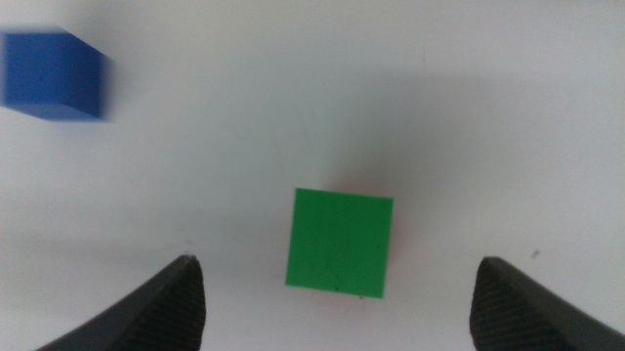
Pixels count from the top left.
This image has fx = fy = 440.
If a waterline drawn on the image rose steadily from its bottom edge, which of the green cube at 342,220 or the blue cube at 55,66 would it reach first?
the green cube
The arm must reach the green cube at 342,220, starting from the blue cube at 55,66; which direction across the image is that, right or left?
right
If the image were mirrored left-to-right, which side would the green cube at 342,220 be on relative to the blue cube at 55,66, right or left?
left
